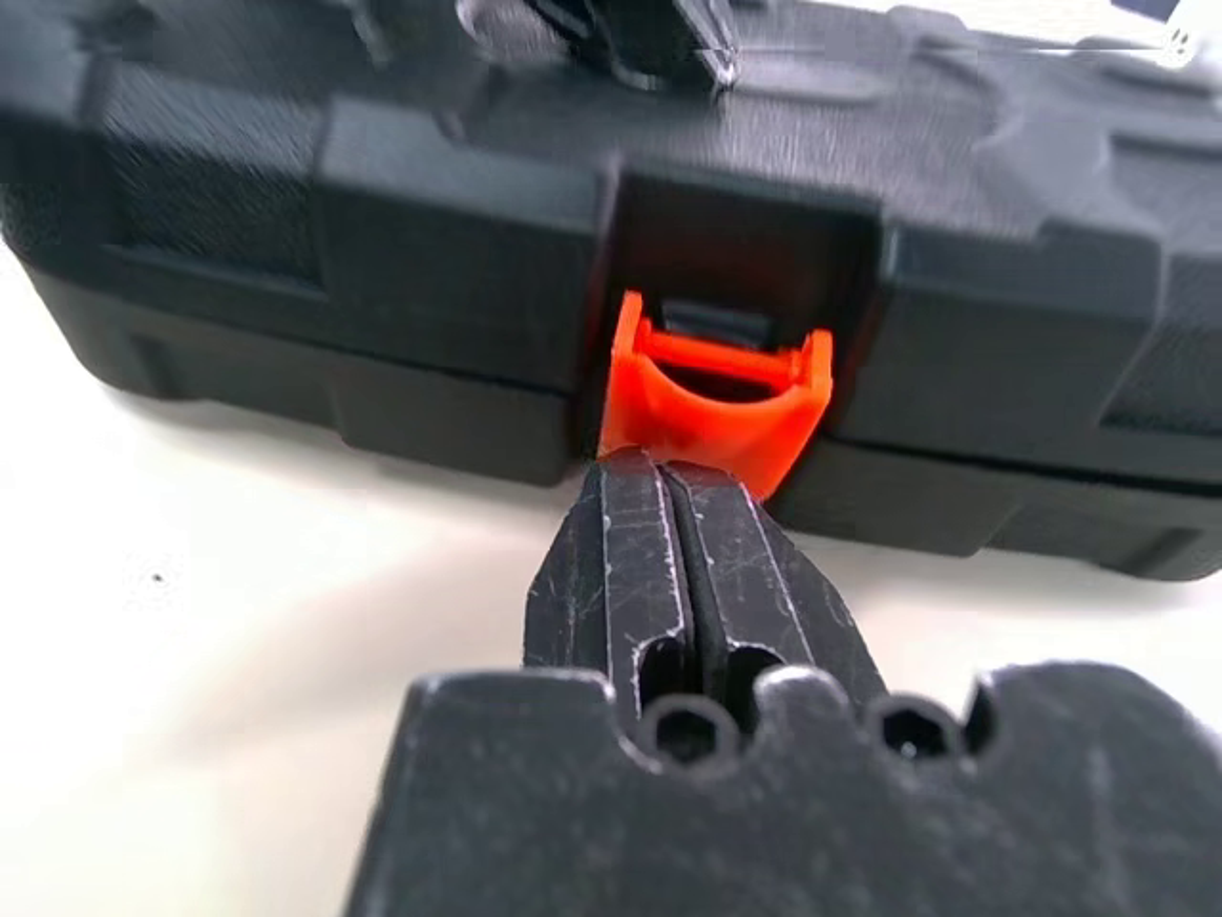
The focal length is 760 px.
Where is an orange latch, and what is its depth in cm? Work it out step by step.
Pixel: (753, 438)
Opposite edges: (610, 378), (817, 420)
Size in pixels = √((817 - 610)² + (420 - 378)²) = 211 px
True size ≈ 2.7 cm
Distance = focal length × true size / size in pixels = 760 × 2.7 / 211 = 9.7 cm
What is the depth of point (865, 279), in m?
0.093
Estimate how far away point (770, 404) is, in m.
0.094
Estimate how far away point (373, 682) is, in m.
0.103
